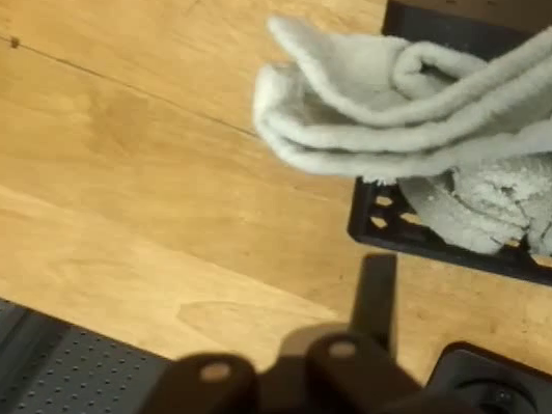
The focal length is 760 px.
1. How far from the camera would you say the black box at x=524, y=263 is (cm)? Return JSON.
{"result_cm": 24.1}
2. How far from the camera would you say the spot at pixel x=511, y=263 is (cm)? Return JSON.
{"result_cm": 24.2}
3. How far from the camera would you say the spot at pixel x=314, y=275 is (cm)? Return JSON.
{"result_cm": 41.2}
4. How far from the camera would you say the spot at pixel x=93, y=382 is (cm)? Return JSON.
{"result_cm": 121.8}
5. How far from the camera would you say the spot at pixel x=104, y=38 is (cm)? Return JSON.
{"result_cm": 38.6}
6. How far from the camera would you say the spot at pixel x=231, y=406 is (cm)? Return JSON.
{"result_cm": 10.9}
